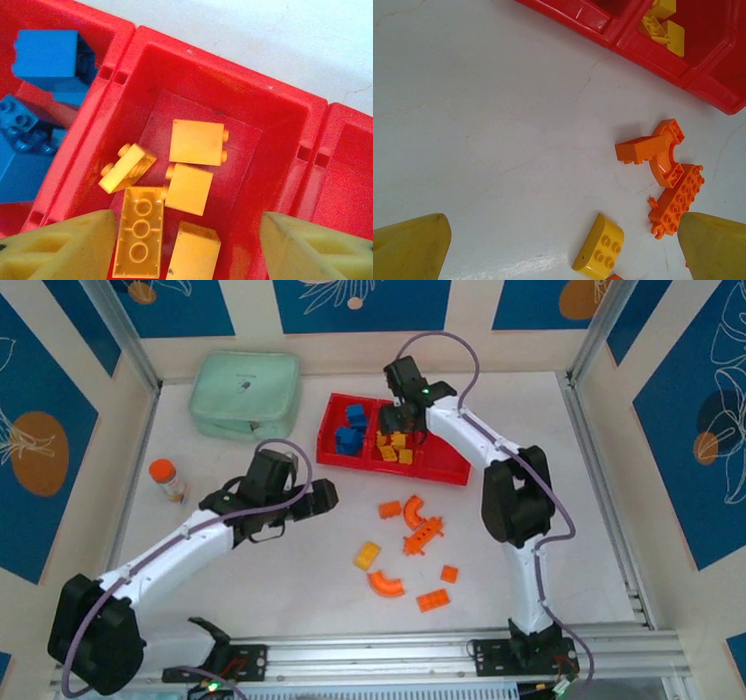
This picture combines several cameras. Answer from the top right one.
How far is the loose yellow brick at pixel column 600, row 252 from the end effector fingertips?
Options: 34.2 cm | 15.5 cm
15.5 cm
